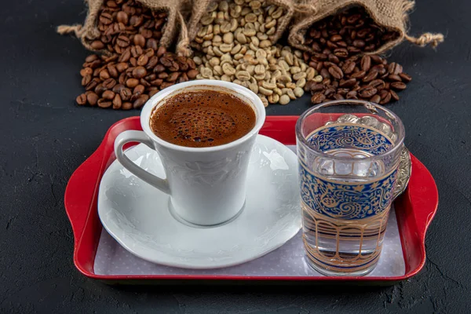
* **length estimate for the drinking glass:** 94 millimetres
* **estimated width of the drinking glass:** 51 millimetres
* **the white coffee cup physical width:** 81 millimetres
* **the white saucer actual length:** 116 millimetres
